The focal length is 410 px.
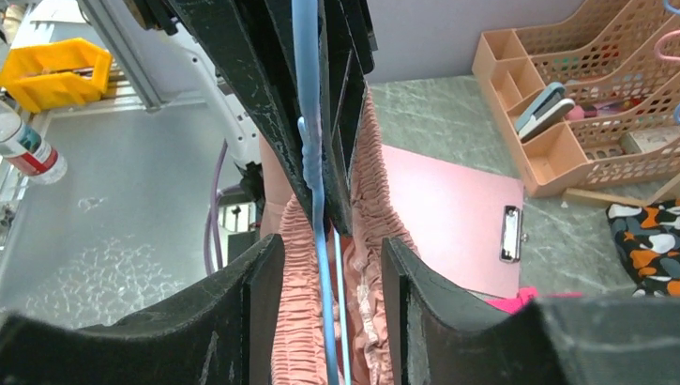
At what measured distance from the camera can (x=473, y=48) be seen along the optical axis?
0.812m

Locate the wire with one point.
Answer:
(322, 250)

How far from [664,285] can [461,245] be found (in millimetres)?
258

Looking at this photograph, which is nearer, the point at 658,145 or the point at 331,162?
the point at 331,162

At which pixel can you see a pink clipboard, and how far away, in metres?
(451, 203), 0.678 metres

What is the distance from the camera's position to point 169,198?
710 mm

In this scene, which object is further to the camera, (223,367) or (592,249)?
(592,249)

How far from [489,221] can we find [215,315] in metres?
0.642

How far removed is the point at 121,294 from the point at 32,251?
188 mm

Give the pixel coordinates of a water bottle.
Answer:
(1, 131)

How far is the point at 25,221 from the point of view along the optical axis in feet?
2.299

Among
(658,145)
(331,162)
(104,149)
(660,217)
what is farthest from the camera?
(104,149)

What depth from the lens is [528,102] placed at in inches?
28.03

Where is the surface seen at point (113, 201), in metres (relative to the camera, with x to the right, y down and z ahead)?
(-0.393, 0.015, 0.712)

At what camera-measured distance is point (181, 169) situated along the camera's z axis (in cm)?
74.2

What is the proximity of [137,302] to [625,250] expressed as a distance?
2.350 feet

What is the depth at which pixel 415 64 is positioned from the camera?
2.722ft

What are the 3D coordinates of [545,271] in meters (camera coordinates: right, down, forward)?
(0.314, 0.121, 0.613)

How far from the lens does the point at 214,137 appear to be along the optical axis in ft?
2.552

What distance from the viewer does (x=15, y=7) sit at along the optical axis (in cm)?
106.6
